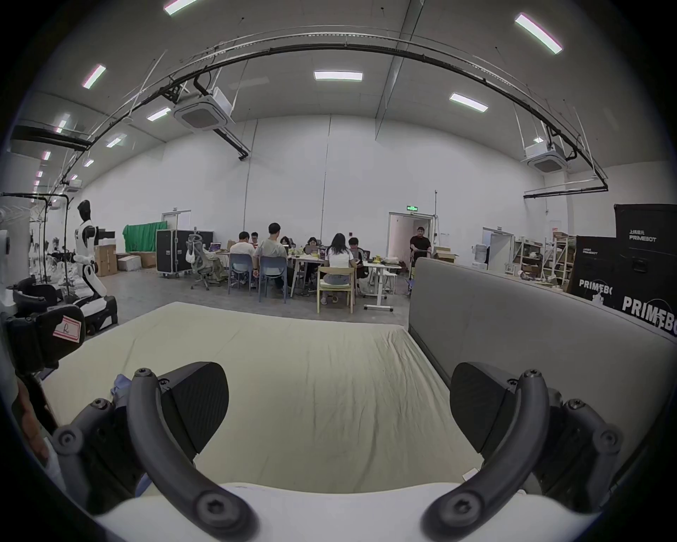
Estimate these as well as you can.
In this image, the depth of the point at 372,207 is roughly 5.867 meters.
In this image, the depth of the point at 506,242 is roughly 6.351 meters.
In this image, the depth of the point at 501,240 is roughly 6.407 meters.
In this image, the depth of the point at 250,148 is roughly 5.551 meters.
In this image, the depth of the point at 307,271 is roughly 4.632 meters.
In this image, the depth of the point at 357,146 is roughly 5.578 meters.
